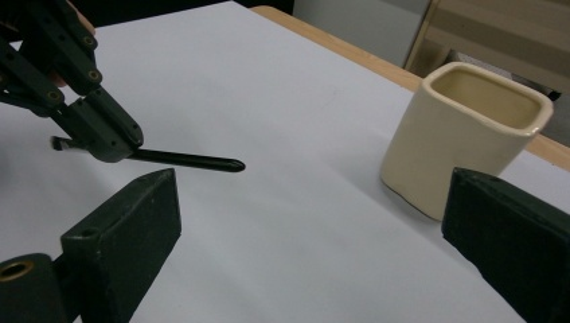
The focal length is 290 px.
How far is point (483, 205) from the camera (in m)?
0.078
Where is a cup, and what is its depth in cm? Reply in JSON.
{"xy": [476, 115], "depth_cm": 19.2}
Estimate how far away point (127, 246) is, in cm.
6.4
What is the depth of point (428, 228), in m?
0.256
